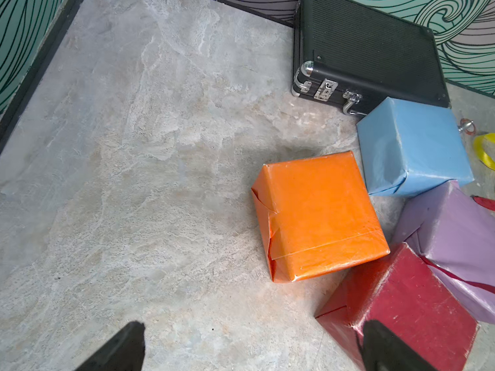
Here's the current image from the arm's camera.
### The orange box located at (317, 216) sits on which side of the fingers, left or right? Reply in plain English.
Compared with the jaws, the orange box located at (317, 216) is off to the right.

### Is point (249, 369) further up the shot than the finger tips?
No.

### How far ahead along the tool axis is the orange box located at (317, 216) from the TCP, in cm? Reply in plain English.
For the fingertips to be even with the orange box located at (317, 216), the arm must advance 16 cm.

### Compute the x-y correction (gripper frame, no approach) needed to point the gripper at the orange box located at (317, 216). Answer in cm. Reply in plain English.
In the gripper's own frame, pointing the fingers straight at the orange box located at (317, 216) calls for a shift of 8 cm right and 4 cm down.

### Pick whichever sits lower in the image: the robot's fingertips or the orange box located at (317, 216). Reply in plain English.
In the image, the robot's fingertips appear lower than the orange box located at (317, 216).

